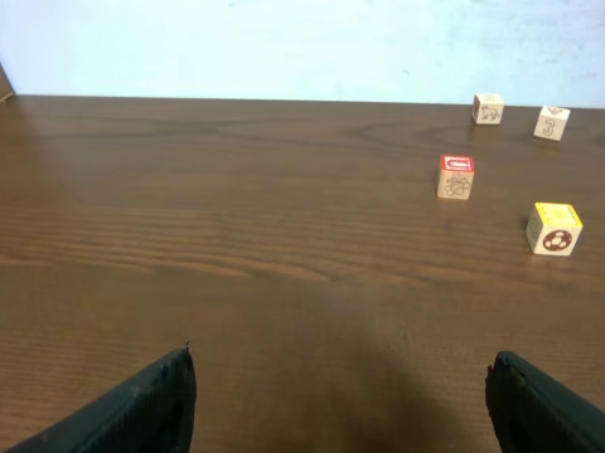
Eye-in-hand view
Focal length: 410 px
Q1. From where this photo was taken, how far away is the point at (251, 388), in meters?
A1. 0.242 m

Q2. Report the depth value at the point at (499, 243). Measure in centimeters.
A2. 32.2 cm

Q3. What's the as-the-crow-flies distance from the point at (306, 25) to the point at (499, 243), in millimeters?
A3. 371 mm

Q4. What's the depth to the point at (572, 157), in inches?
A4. 16.6 in

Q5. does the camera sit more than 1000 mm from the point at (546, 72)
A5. Nope

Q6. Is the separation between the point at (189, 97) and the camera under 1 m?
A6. Yep

